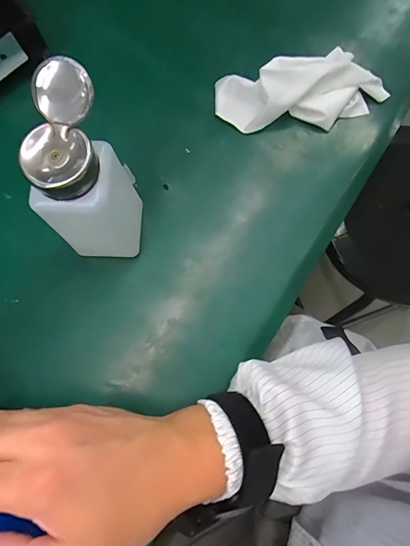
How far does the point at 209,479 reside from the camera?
0.218m

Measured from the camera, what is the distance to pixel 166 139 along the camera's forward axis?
0.342 m

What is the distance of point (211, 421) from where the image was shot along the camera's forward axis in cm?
23.7

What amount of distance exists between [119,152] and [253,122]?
0.404 feet

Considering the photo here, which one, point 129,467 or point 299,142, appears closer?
point 129,467

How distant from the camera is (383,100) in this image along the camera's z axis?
0.341 meters

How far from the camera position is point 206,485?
0.216 m

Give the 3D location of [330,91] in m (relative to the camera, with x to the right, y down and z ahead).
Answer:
(0.111, -0.160, 0.334)

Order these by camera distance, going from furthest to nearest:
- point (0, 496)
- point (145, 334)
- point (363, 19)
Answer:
point (363, 19) > point (145, 334) > point (0, 496)

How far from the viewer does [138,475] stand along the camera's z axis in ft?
0.669

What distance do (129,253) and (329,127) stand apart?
0.211 m

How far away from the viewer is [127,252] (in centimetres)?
31.6

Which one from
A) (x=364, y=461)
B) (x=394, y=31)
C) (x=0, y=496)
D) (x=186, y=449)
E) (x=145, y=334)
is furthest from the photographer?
(x=394, y=31)

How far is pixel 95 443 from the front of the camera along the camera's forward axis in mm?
206

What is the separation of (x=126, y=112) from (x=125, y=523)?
0.311 m

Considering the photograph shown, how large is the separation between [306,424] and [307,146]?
237 millimetres

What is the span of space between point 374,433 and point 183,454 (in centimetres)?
12.2

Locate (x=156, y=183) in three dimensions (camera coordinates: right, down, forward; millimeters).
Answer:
(-43, -79, 337)

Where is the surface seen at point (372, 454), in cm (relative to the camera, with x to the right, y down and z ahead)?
(10.7, 11.6, 24.2)

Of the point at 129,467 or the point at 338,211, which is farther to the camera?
the point at 338,211

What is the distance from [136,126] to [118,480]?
28.1cm

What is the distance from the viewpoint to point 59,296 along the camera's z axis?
32.9cm

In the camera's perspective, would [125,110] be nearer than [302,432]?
No
